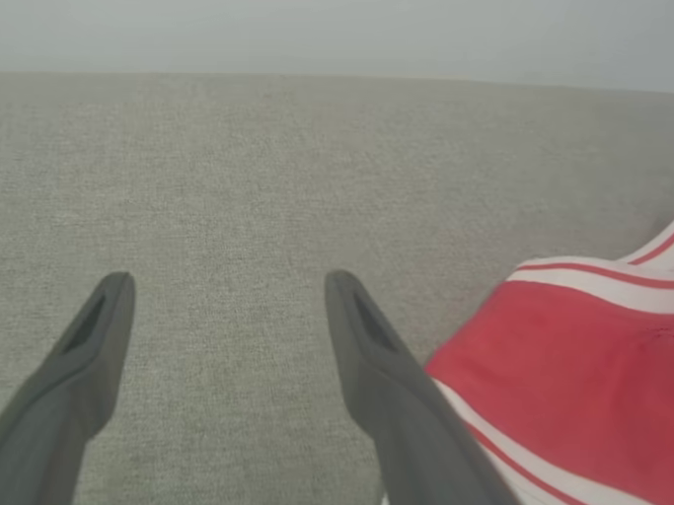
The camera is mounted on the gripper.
Straight-line distance, the spot at (626, 51) to the spot at (623, 2)? Report lengths in cm. Number only.
7.4
Compute the depth of the spot at (220, 404) in camera coordinates. Report lengths in cm. Number only.
18.4
Estimate how far from the lens the spot at (439, 158) is. Report lengths in cm. Number only.
33.9
How much distance separates the camera from the spot at (623, 2)? Report lengths in cm. Number only.
65.0
Is the spot at (228, 16) farther from the camera than the spot at (281, 255)?
yes
How much deeper does the spot at (626, 51) sit in the image than the spot at (190, 285)? Report lengths in cm. Number only.
48.6
Say how far the spot at (228, 16) is from the spot at (190, 285). Report lengths in cm. Number only.
40.9
